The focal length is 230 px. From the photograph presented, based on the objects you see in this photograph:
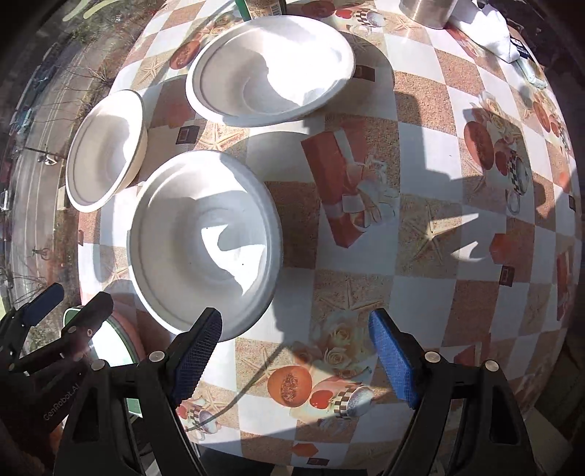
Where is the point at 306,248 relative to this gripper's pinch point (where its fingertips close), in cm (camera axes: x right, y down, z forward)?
(1.1, -3.7, 7.0)

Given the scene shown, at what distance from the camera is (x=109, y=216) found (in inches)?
8.91

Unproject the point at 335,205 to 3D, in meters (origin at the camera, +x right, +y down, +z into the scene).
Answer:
(0.037, -0.038, 0.195)

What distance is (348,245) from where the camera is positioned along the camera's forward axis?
0.638ft

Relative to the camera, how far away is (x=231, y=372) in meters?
0.21

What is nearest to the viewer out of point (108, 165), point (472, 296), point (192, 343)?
point (192, 343)

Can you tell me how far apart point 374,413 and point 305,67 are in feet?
1.28

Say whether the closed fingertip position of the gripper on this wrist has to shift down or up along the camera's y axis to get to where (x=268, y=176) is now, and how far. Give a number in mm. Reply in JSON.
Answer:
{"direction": "up", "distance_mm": 103}

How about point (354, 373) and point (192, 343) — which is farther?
point (354, 373)

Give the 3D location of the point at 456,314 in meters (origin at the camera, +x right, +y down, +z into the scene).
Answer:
(0.169, 0.068, 0.181)

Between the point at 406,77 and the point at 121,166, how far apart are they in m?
0.36

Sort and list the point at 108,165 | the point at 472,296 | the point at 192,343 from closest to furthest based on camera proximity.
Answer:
the point at 192,343 < the point at 472,296 < the point at 108,165

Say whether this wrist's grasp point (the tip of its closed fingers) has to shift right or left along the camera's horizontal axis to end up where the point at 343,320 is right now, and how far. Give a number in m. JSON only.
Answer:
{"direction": "right", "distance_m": 0.044}

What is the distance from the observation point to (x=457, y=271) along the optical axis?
0.592 feet

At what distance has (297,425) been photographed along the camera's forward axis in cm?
20.4

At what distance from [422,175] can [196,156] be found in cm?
20.2

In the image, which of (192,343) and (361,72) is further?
(361,72)

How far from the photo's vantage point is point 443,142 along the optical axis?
0.581ft

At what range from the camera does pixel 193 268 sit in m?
0.20

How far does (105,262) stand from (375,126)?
36.5cm

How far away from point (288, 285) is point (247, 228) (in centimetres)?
6.2

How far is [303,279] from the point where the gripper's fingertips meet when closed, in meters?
0.07

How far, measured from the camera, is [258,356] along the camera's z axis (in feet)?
0.68

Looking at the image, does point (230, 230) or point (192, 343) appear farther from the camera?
point (230, 230)

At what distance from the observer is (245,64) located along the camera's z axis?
184 millimetres

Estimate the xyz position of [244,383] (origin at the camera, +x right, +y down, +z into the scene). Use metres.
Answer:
(-0.054, 0.146, 0.209)
